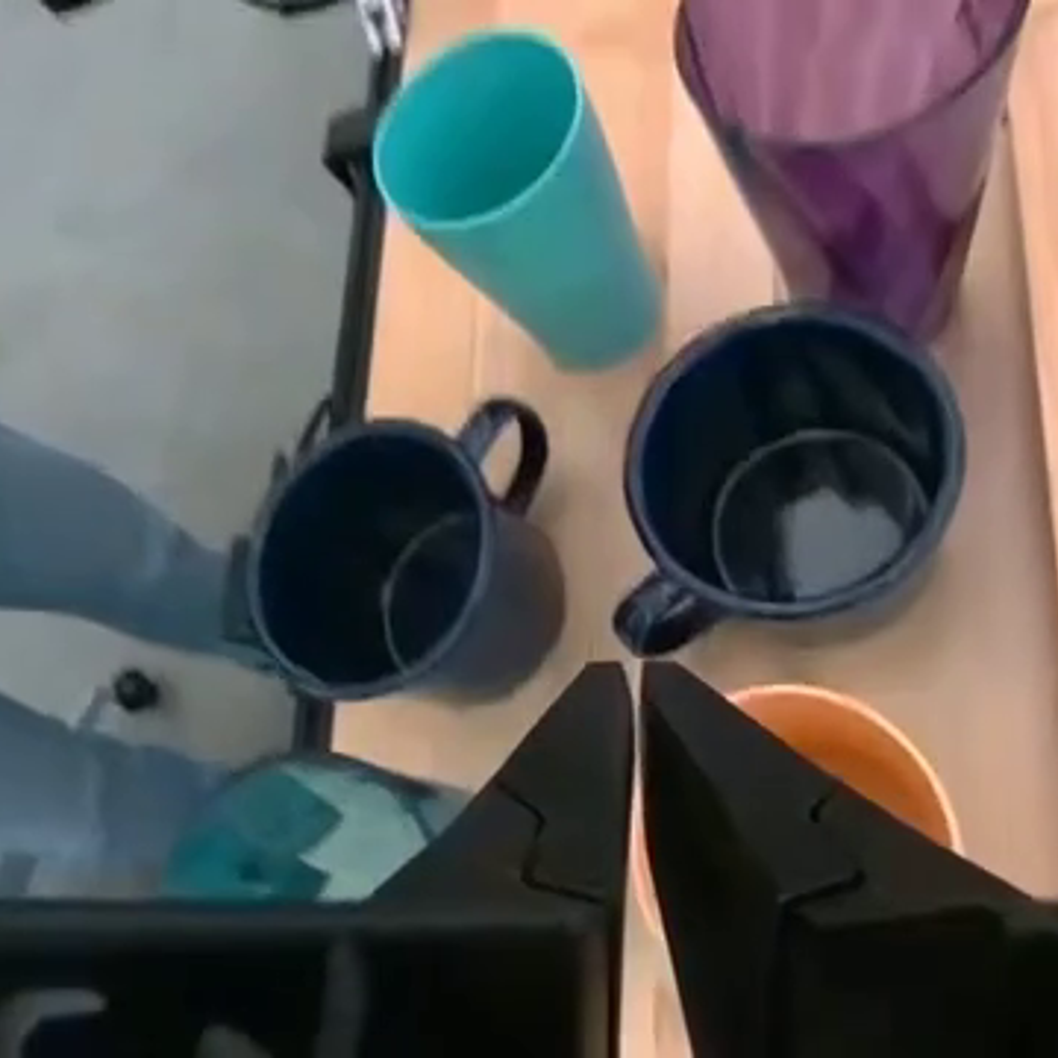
**A hand sweeping in sideways from the left side of the frame would come level with which one first, the teal cup at [492, 163] or the purple tumbler?**
the teal cup

**Which way should the wrist camera pan, left or right, to push the purple tumbler out of the image soonest?**
left

**If x increases rightward in the image, is the image x of the teal cup at [492, 163] minus the image x of the dark navy mug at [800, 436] positive or negative?**
negative

**With image rows numbered from the top starting at zero, is the row number of the teal cup at [492, 163] larger than that of the dark navy mug?**
no

**A laser rangefinder at the camera fires one pulse that strikes both the orange cup at [827, 724] and the teal cup at [492, 163]. Does the reflection off the orange cup at [827, 724] come back earlier?**
yes

**If the robot turned its wrist camera as little as possible so that the dark navy mug just slipped out of view, would it turn left or right?**
left

